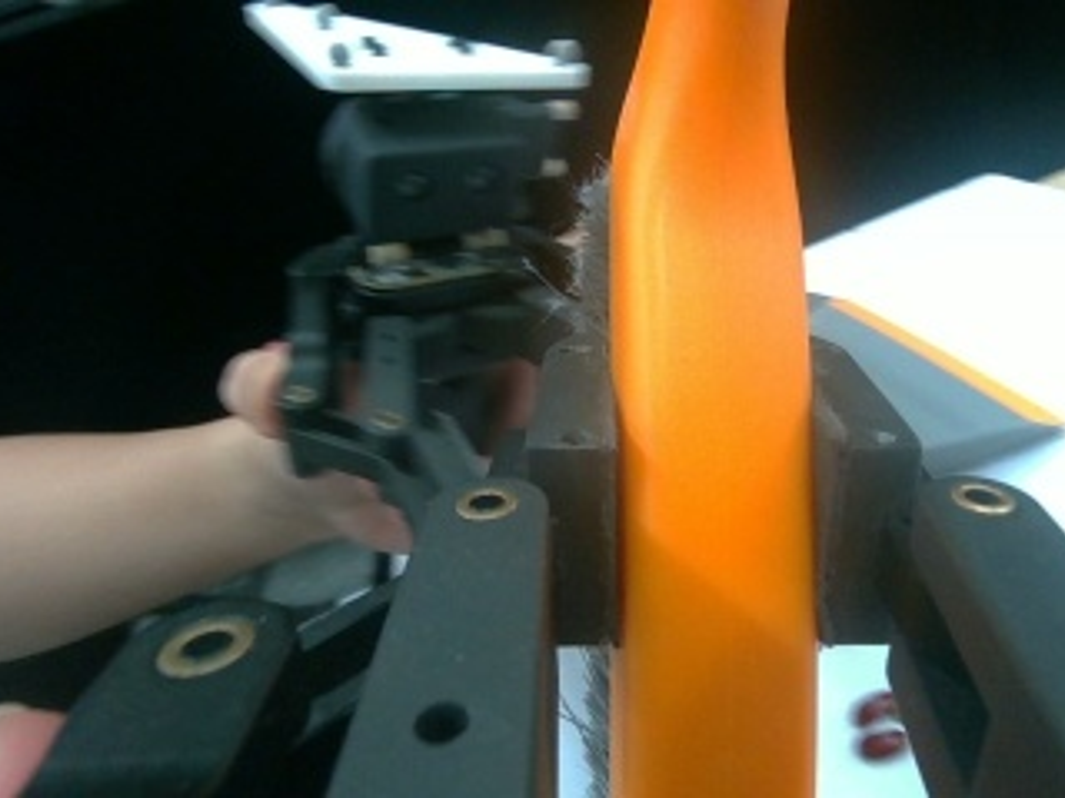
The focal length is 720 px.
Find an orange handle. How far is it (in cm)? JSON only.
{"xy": [707, 413], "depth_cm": 8.2}
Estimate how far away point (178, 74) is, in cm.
66.4
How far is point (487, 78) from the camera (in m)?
0.198
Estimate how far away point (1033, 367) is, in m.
0.359
